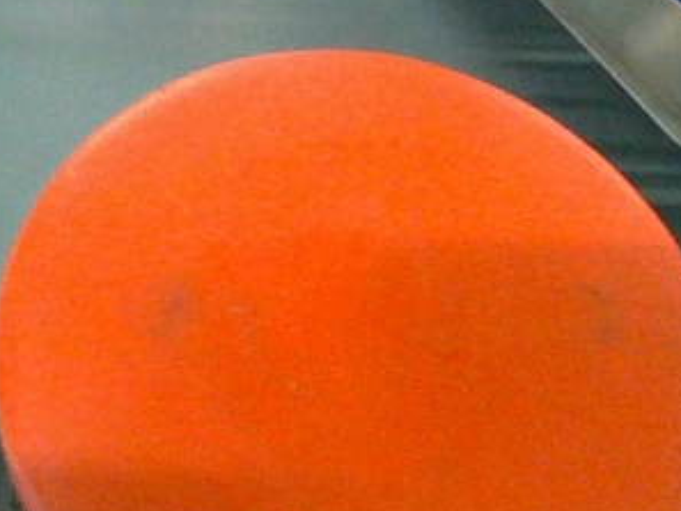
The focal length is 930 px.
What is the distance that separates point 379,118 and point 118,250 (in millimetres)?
21

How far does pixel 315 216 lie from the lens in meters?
0.064

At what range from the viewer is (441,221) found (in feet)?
0.215

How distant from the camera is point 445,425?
6.4 centimetres

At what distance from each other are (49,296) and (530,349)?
0.033 meters

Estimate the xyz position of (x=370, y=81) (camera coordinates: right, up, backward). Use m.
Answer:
(0.002, 0.013, -0.068)

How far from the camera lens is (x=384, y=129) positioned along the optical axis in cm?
6.6

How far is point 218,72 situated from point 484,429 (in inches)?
1.25

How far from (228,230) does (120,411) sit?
14mm

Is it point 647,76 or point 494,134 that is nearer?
point 494,134

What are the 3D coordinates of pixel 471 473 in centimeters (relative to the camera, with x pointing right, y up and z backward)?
(0.8, -1.4, -6.4)

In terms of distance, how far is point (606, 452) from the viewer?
0.066m

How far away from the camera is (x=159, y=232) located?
0.062m

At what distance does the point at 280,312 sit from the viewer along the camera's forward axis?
63 millimetres

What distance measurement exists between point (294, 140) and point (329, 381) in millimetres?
17

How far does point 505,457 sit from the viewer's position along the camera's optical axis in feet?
0.212

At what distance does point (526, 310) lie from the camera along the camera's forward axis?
0.066 m

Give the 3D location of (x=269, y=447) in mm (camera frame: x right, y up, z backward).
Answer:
(-5, -13, -62)
